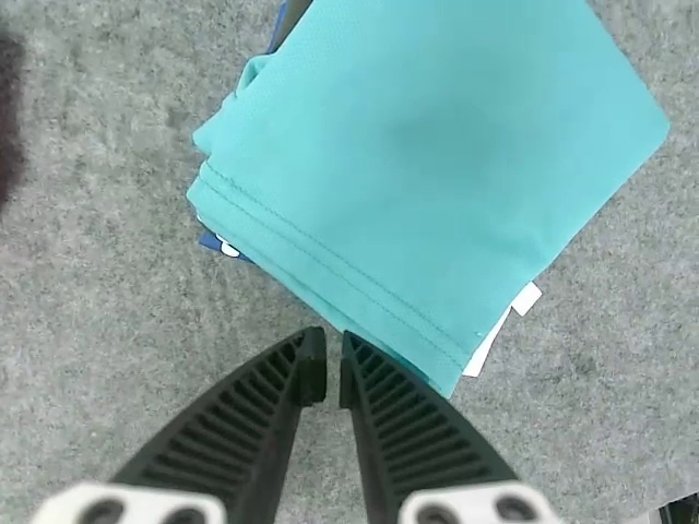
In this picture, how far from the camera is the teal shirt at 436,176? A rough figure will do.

20 centimetres.

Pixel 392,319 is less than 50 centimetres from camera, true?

Yes.

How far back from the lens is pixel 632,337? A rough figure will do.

30 centimetres.

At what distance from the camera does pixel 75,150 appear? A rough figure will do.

25 centimetres.

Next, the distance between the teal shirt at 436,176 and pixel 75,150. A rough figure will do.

18 centimetres.

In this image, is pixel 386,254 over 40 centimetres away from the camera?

No.

